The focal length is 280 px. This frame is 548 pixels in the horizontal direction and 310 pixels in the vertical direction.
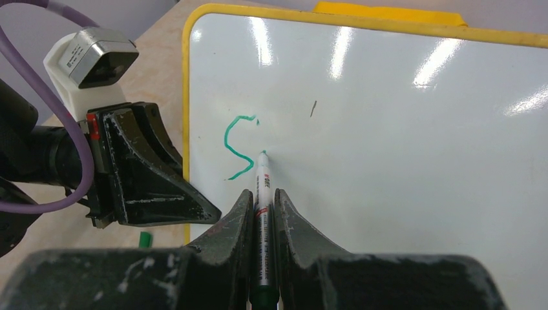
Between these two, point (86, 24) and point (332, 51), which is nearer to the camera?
point (332, 51)

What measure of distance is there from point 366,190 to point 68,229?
0.408 m

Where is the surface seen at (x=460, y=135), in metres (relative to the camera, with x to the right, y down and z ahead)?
(0.107, -0.012, 0.159)

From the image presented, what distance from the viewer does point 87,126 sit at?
0.210 meters

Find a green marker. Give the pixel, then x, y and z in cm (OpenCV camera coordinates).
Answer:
[263,194], at (-0.5, 1.9, 14.2)

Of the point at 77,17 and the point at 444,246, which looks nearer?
the point at 444,246

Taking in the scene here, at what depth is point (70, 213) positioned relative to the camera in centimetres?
39.9

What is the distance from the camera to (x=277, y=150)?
20.6 centimetres

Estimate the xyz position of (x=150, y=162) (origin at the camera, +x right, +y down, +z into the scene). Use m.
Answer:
(-0.102, 0.005, 0.228)

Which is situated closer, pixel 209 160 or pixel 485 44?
pixel 485 44

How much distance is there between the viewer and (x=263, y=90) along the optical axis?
0.194m

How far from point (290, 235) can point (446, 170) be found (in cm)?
12.7

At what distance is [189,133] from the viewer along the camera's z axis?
0.228 meters

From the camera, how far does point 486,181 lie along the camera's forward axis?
0.529 feet

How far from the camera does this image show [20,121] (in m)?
0.225

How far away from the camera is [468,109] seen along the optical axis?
0.153 meters

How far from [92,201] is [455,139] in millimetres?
267

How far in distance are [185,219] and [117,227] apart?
0.194 metres
